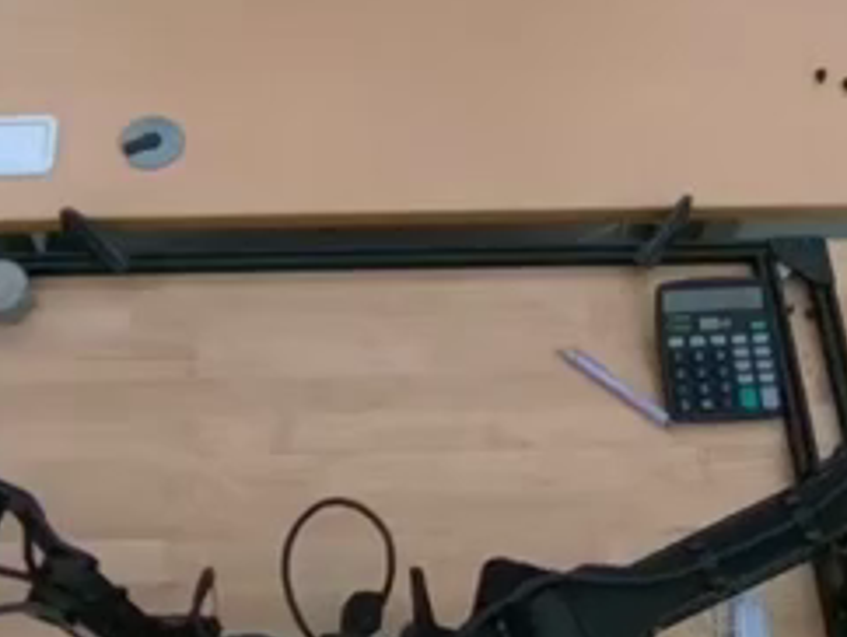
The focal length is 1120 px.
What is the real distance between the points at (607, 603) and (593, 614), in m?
0.010
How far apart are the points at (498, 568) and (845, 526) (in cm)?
27.7
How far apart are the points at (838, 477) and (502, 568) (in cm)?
27.6
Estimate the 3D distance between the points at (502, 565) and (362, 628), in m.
0.151
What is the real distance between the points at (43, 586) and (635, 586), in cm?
38.2
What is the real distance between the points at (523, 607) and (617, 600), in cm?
5.5
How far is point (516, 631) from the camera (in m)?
0.669
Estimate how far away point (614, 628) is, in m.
0.647
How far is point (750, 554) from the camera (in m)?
0.644
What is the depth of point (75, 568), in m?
0.749
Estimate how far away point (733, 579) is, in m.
0.643
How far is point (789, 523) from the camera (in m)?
0.643
